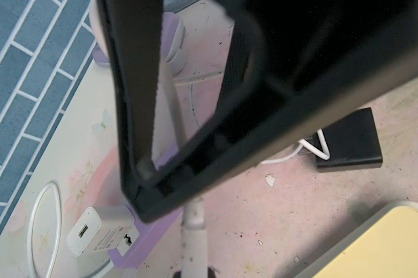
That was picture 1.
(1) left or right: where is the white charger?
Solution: Left.
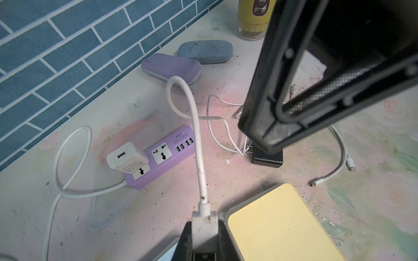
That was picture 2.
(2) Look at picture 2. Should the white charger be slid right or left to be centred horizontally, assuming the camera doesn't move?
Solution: Right.
